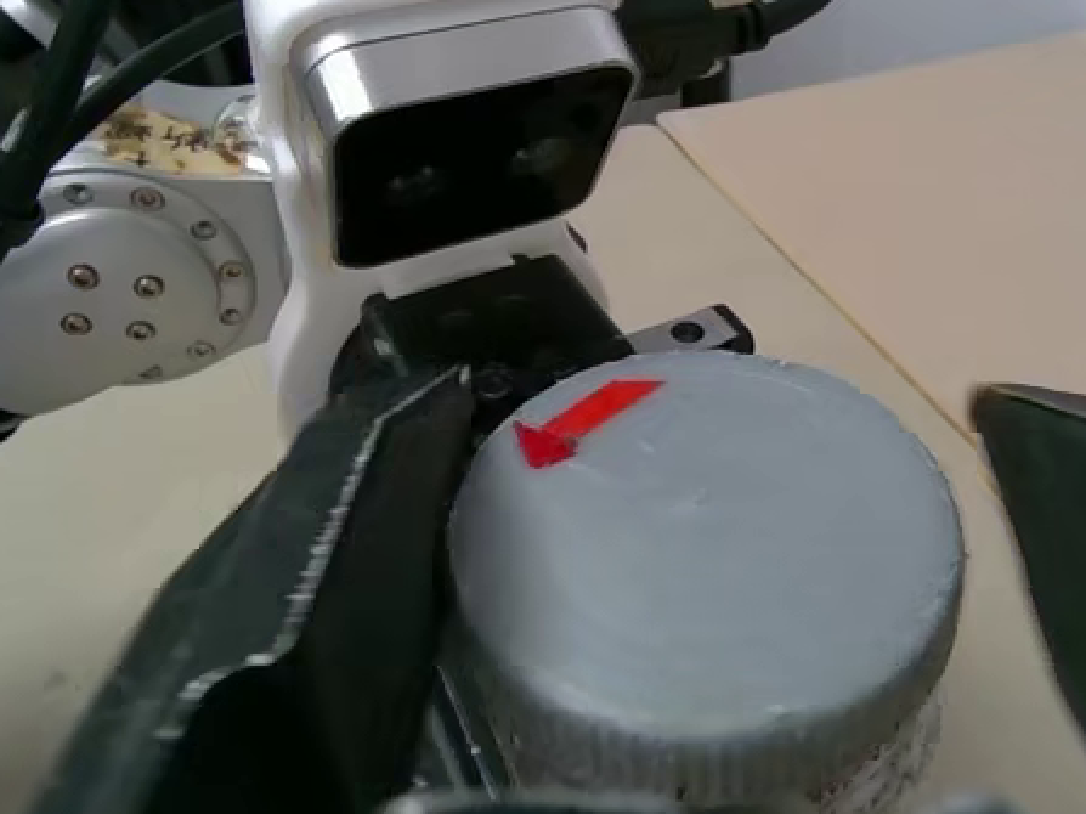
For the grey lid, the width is 4 cm.
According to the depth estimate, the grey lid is 8 cm from the camera.
